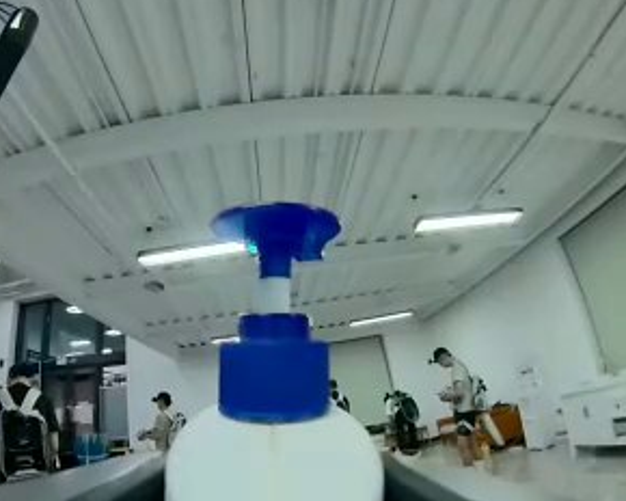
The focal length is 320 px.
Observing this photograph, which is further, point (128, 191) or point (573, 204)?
point (573, 204)

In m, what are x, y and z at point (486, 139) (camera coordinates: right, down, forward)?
(1.409, -0.922, 2.507)

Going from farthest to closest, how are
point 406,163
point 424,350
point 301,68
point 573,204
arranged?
1. point 424,350
2. point 573,204
3. point 406,163
4. point 301,68

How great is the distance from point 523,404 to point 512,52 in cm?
424.3

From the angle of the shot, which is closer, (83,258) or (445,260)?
(83,258)

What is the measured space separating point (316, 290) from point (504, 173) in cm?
293.0

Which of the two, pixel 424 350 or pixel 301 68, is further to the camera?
pixel 424 350

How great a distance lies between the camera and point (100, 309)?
3618 millimetres

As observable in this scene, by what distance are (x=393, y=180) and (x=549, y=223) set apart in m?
2.362

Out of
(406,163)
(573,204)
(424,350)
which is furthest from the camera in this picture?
(424,350)

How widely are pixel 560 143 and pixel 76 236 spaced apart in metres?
4.434

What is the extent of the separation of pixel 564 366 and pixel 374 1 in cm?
442.5

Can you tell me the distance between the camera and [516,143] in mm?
2590

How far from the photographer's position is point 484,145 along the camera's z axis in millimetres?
2570

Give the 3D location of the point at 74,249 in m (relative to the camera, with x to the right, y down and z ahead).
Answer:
(-2.241, -0.069, 2.621)

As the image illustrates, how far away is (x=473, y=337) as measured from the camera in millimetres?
5270

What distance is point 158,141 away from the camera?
1708 mm

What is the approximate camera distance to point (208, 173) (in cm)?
228.6

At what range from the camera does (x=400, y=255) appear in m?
3.707

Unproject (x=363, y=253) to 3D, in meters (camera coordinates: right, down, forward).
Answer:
(0.569, 0.032, 3.657)

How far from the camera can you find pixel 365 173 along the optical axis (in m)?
2.670

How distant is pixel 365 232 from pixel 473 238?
4.719ft

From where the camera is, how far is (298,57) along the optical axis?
1671 mm
